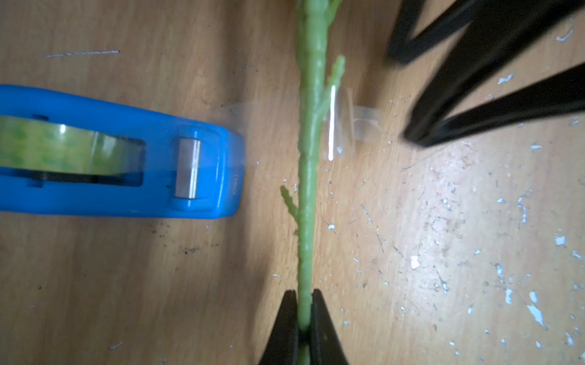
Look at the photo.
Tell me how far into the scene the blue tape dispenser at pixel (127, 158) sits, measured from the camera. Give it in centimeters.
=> I'd estimate 9.7cm.
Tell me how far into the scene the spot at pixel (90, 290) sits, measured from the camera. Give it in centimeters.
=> I'd estimate 13.5cm.
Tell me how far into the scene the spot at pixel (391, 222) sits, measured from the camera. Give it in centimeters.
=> I'd estimate 13.2cm.
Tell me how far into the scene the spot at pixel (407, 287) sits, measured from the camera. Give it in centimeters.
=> I'd estimate 13.1cm.
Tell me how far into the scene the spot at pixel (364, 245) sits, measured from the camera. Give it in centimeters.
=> I'd estimate 13.2cm.
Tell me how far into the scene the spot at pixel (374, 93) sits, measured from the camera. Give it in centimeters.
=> I'd estimate 13.2cm.
